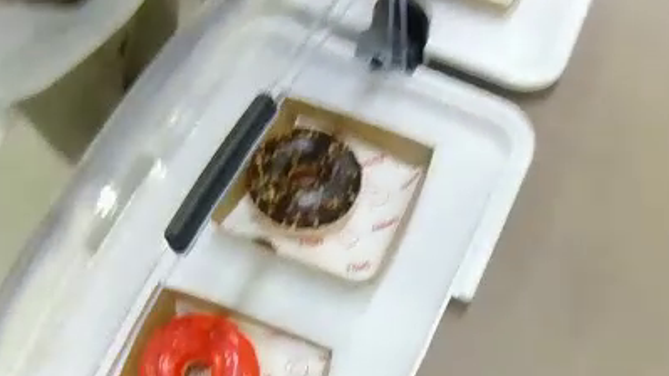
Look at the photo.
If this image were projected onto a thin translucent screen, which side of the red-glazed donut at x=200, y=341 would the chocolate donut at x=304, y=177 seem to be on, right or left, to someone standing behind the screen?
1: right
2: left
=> 2: left
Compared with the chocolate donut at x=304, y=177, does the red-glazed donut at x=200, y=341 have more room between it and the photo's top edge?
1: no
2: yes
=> 2: yes
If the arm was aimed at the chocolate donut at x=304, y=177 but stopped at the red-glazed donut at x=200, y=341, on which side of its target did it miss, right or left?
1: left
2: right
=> 1: left
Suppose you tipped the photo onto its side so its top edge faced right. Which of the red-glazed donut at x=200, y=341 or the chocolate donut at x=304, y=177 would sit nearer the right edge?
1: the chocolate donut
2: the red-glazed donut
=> 1: the chocolate donut
